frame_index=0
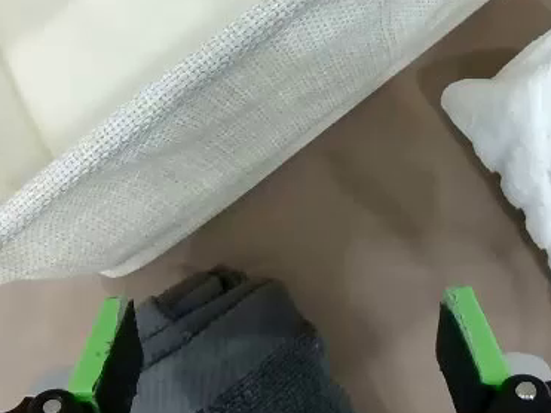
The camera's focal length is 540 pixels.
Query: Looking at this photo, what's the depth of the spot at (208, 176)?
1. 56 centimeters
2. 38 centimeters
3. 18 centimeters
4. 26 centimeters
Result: 3
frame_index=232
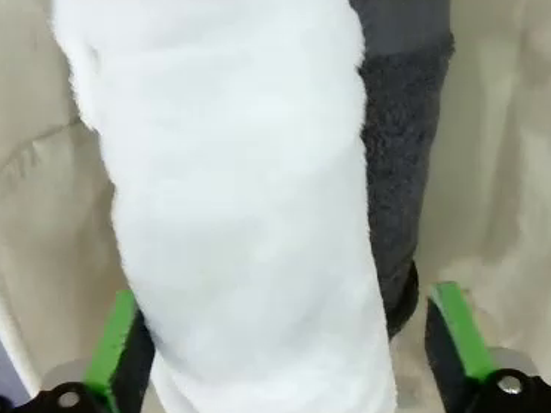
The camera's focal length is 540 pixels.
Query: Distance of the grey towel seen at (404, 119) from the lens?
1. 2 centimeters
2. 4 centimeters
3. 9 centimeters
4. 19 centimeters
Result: 4
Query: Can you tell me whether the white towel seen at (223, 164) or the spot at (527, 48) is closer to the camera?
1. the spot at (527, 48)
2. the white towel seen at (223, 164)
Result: 2
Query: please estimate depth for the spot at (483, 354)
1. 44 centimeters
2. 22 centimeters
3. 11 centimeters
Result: 3
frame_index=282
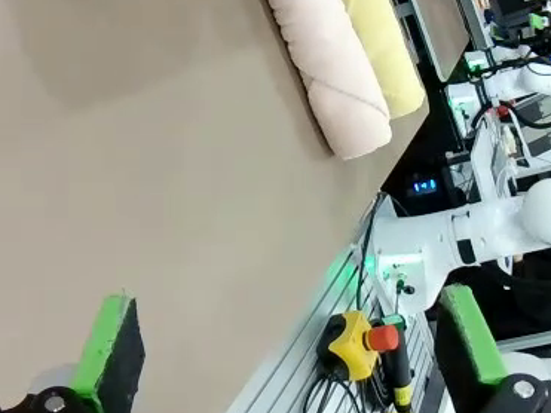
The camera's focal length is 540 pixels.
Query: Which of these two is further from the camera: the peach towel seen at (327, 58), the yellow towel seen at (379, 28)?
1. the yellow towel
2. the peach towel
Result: 1
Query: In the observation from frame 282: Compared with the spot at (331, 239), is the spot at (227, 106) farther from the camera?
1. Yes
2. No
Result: 2
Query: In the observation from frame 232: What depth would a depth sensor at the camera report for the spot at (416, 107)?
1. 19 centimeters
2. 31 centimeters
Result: 1
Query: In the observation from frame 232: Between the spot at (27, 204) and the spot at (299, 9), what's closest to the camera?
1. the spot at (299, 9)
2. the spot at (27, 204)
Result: 1
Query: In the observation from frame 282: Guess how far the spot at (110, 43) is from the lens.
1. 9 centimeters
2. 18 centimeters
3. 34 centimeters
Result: 3
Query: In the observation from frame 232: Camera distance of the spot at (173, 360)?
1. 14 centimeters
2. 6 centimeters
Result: 1
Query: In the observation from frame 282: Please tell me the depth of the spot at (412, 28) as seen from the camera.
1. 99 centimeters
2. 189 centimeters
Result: 2
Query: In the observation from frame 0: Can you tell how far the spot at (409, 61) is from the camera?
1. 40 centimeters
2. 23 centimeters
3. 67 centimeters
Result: 2
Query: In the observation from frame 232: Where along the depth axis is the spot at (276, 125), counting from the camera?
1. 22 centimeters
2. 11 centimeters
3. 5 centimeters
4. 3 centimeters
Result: 2
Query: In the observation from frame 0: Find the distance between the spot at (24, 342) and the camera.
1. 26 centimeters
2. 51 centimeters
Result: 1
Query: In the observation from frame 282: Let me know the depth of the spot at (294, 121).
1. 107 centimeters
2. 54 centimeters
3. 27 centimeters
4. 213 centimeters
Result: 2
